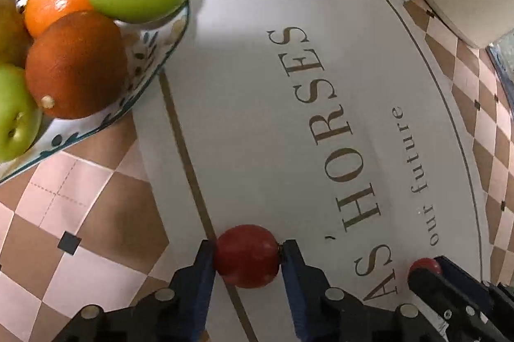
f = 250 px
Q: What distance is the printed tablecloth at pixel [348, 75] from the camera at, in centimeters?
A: 15.6 cm.
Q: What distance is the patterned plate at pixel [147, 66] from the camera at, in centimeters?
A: 11.6 cm.
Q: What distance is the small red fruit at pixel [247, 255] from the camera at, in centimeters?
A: 10.7 cm.
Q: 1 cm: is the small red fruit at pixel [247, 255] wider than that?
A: Yes.
